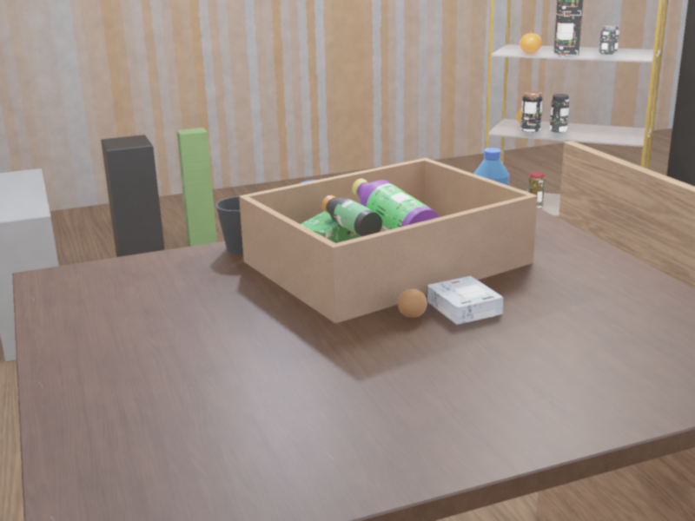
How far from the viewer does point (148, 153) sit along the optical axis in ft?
10.850

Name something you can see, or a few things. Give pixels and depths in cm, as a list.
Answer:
- ball (412,303): 123.7 cm

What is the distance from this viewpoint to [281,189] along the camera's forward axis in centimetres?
147.0

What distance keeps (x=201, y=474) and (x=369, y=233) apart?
0.552 metres

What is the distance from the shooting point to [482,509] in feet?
7.179

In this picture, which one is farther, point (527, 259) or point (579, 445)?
point (527, 259)

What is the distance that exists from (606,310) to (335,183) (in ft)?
1.734

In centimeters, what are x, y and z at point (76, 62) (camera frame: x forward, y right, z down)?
(434.2, -138.5, -101.6)

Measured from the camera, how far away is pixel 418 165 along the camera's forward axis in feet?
5.317

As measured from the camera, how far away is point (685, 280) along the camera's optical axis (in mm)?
1517

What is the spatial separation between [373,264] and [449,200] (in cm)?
38.4

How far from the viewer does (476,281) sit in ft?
4.299

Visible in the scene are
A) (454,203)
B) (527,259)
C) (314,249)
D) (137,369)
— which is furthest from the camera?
(454,203)

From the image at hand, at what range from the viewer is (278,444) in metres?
0.967

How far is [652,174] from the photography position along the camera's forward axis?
5.114 ft

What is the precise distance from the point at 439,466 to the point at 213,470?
0.805 feet

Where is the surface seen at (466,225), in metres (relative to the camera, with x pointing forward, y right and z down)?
(1.337, 0.188, -0.055)

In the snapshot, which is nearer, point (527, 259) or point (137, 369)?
point (137, 369)
